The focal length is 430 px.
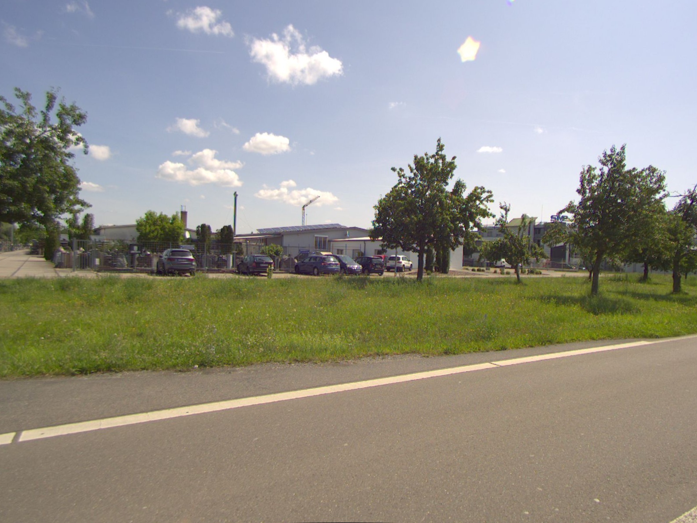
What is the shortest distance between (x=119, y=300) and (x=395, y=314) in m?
6.84

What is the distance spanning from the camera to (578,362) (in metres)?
6.80

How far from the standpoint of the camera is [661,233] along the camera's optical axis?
16877 mm

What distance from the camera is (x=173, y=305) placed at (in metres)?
10.4

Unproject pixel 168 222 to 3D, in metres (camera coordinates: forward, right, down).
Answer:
(47.67, -19.99, -4.12)

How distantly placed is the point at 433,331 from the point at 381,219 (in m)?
13.2

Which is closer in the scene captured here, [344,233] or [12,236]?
[12,236]

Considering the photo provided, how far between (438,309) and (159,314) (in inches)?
274

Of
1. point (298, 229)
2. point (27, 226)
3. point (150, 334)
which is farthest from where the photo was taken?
point (298, 229)

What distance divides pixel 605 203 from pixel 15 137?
20.0m

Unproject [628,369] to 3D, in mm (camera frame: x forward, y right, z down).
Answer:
(6387, 4168, 1539)

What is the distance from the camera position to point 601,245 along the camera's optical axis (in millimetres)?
16944

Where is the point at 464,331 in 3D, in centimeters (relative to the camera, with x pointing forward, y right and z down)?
(931, 251, 146)

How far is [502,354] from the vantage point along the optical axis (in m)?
7.40

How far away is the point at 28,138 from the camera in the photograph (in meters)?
12.2

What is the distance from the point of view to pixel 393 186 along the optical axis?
2126 cm

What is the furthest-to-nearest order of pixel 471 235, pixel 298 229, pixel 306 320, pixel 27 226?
pixel 298 229
pixel 471 235
pixel 27 226
pixel 306 320

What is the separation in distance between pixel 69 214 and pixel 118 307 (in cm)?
384

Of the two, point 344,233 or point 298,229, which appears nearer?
point 298,229

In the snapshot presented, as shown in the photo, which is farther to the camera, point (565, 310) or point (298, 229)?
point (298, 229)

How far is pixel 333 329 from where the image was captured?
925 cm

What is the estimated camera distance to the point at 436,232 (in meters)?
20.0

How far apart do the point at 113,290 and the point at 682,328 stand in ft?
49.8
